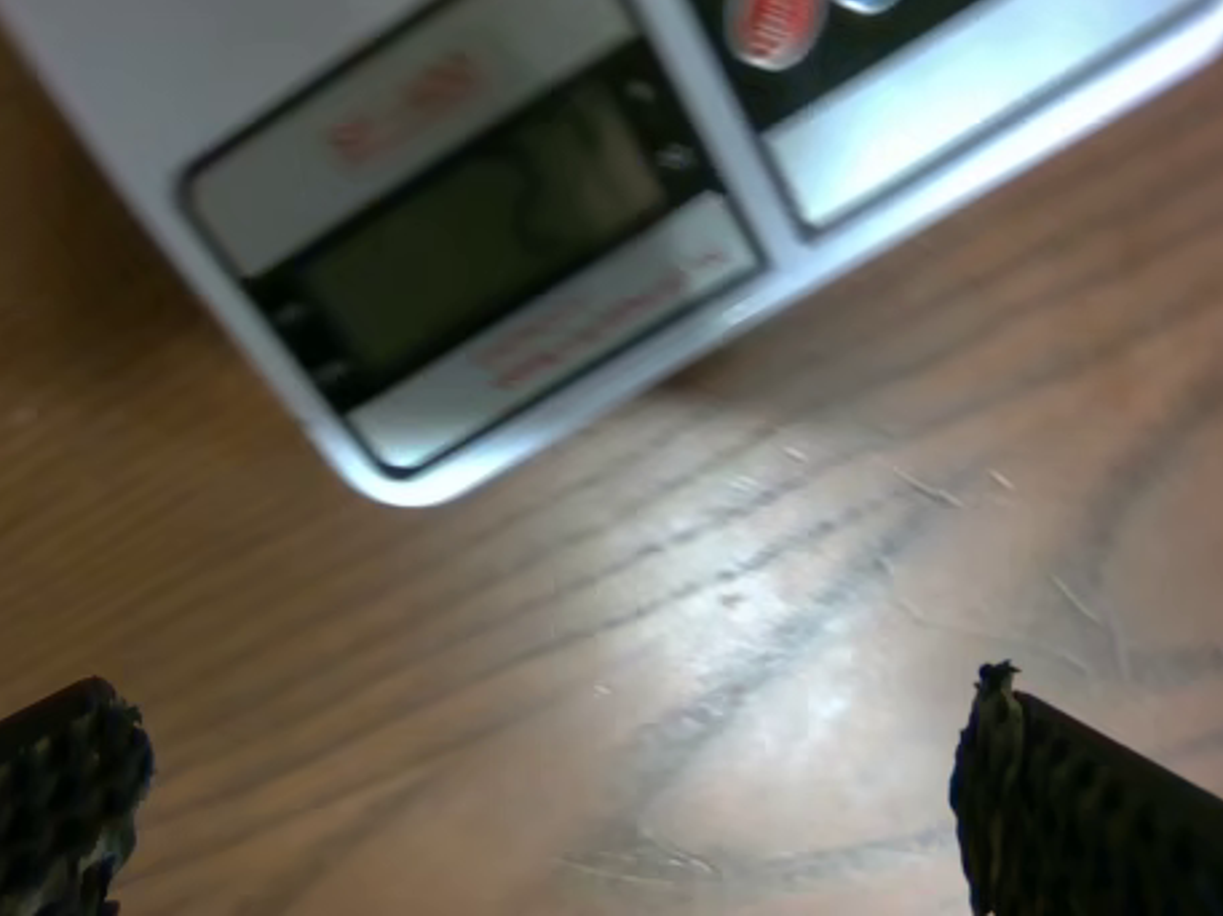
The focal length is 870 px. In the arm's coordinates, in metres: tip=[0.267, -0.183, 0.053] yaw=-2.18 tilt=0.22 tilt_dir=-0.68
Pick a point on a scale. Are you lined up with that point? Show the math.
Scale: at (488, 167)
Spot straight below the gripper: (548, 541)
Gap right in the picture ≈ -0.009 m
Gap up in the picture ≈ 0.063 m
Picture right, in the arm's axes = (cos(yaw), sin(yaw)) = (cos(-2.18), sin(-2.18)) = (-0.572, -0.820)
Picture up, in the arm's axes = (-sin(yaw), cos(yaw)) = (0.820, -0.572)
Move = gap right · picture right + gap up · picture up = -0.009 · (-0.572, -0.820) + 0.063 · (0.820, -0.572) = (0.057, -0.029) m
Goal = tip + move = (0.267, -0.183) + (0.057, -0.029) = (0.324, -0.212) m
Distance to move = √(0.057² + (-0.029)²) = 0.064 m
Lined up (within 0.02 m)? 0.064 ≥ 0.02, so no
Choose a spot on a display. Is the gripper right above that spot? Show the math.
Display: at (547, 191)
Spot straight below the gripper: (548, 541)
Gap right in the picture ≈ -0.001 m
Gap up in the picture ≈ 0.060 m
Picture right, in the arm's axes = (cos(yaw), sin(yaw)) = (cos(-2.18), sin(-2.18)) = (-0.572, -0.820)
Picture up, in the arm's axes = (-sin(yaw), cos(yaw)) = (0.820, -0.572)
Move = gap right · picture right + gap up · picture up = -0.001 · (-0.572, -0.820) + 0.060 · (0.820, -0.572) = (0.050, -0.033) m
Goal = tip + move = (0.267, -0.183) + (0.050, -0.033) = (0.317, -0.216) m
Distance to move = √(0.050² + (-0.033)²) = 0.060 m
Lined up (within 0.02 m)? 0.060 ≥ 0.02, so no
